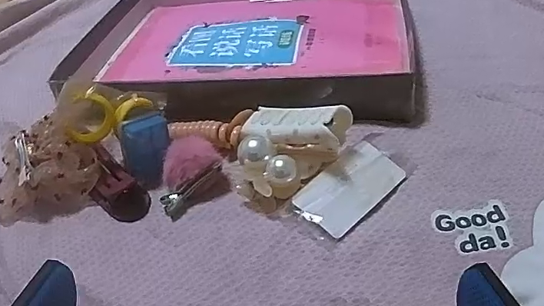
Before I do anything, I need to know how wide the white card at (353, 184) is. In cm, please.
Answer: approx. 4.0 centimetres
From this vantage point, how far off is the white card at (353, 184) (cm)?
Answer: approx. 29.4 centimetres
For the log: distance between the pink pom-pom at (191, 154) and the white card at (353, 184) (cm)?
Answer: approx. 10.6 centimetres
